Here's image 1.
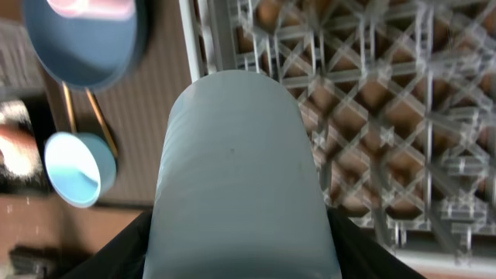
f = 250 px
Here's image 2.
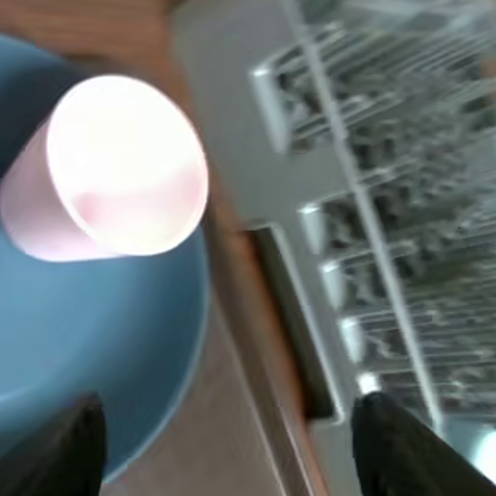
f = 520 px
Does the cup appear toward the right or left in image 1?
left
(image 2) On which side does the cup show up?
left
